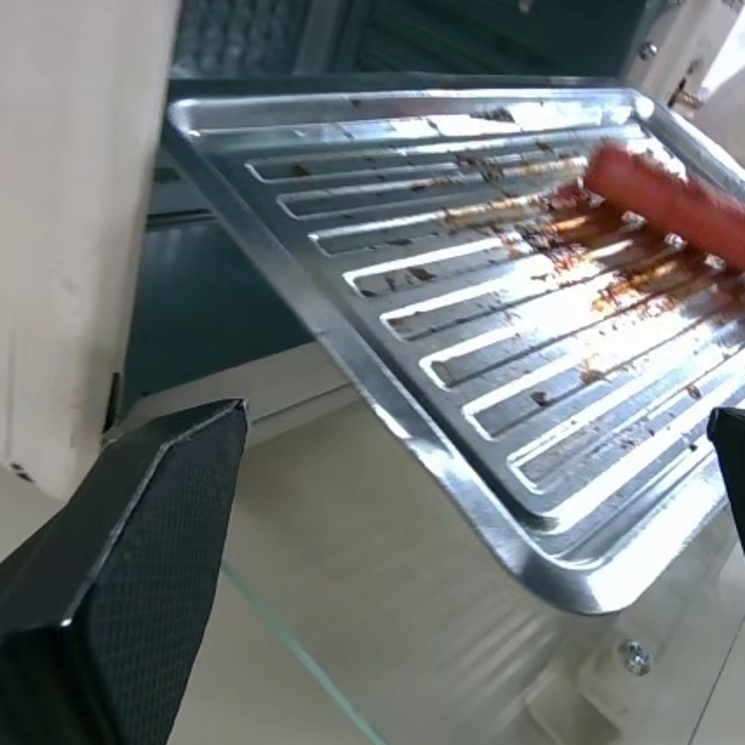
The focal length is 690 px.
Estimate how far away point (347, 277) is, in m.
0.170
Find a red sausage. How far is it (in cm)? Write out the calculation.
Location: (719, 225)
Opposite edges: (713, 253), (739, 204)
Span in pixels = sqrt((739 - 713)^2 + (253 - 204)^2) = 55 px
Actual span: about 2.1 cm
Depth = focal length * actual span / span in pixels = 690 * 2.1 / 55 = 26.3 cm
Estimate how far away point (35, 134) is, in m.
0.135
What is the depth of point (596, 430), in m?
0.169
